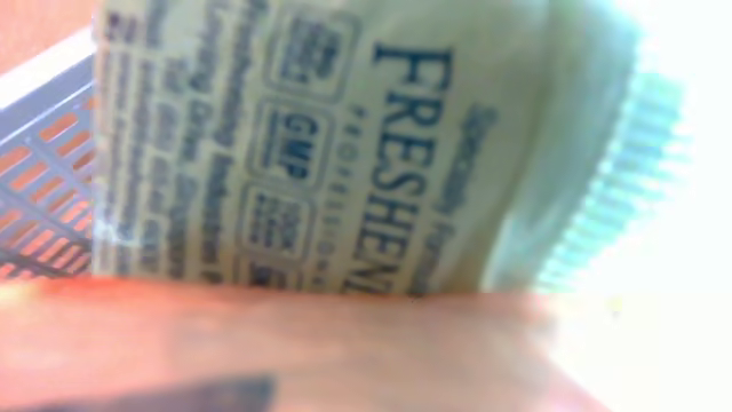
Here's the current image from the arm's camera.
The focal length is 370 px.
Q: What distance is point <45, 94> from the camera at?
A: 22.4 centimetres.
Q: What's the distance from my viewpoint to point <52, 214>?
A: Approximately 30.0 centimetres.
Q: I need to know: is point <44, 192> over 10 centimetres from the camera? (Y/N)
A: Y
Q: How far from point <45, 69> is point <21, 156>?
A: Approximately 6.4 centimetres.
